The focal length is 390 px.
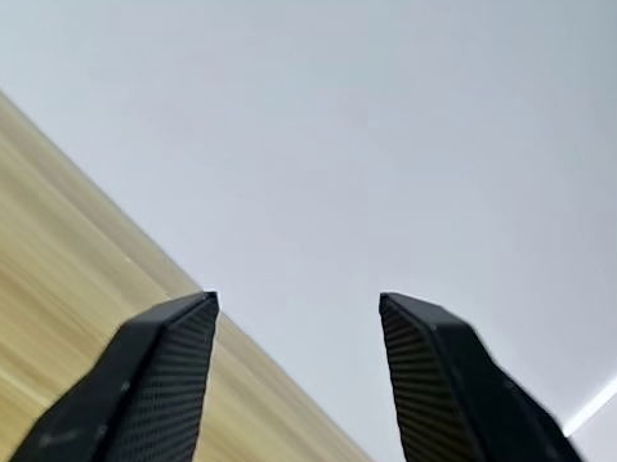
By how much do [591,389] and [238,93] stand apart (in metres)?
1.031

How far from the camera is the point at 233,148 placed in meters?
0.483

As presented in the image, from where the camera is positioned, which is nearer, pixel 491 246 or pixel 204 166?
pixel 204 166

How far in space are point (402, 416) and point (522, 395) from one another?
29 millimetres

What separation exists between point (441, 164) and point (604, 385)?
773mm

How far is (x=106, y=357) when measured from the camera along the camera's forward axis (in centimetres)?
6.3

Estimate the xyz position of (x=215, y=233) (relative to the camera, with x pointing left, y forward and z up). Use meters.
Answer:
(0.125, 0.520, -0.004)

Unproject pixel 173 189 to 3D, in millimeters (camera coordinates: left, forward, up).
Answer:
(167, 478, 50)

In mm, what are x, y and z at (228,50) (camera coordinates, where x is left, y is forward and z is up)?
(88, 441, 197)

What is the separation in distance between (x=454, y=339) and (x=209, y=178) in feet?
1.488

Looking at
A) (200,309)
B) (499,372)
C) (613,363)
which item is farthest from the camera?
(613,363)

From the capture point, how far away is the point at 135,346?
0.065 metres

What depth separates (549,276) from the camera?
2.483ft

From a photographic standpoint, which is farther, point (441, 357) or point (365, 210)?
point (365, 210)

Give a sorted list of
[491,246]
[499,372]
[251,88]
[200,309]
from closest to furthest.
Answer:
[499,372]
[200,309]
[251,88]
[491,246]

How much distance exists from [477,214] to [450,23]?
0.932ft

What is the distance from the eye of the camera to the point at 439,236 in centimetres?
64.1

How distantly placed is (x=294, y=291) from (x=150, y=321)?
53.2 centimetres

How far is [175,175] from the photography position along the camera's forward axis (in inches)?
18.62

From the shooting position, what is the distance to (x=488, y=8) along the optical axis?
519 mm

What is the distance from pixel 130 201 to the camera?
1.527ft

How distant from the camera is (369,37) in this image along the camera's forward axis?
1.582 feet
